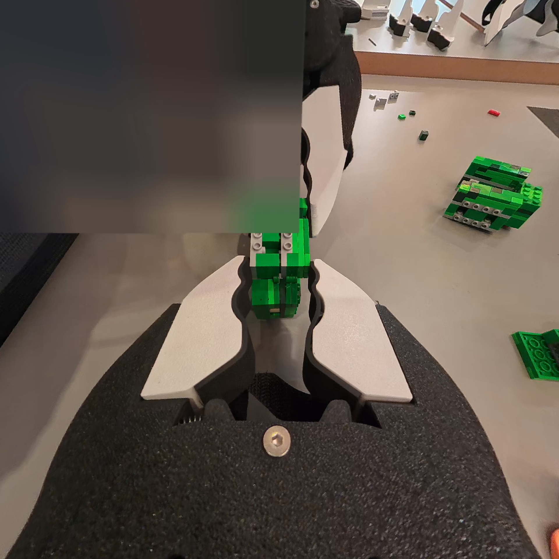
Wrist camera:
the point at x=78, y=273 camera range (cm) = 19.4
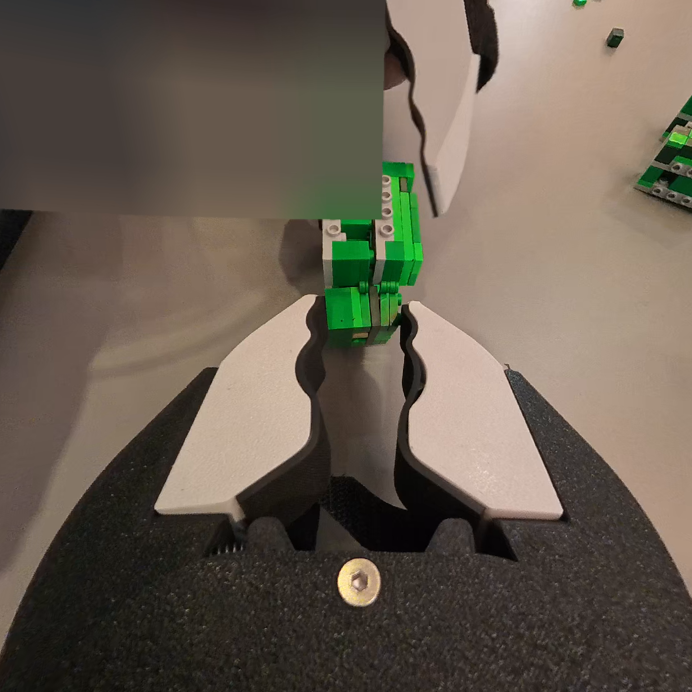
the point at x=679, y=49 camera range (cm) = 26.5
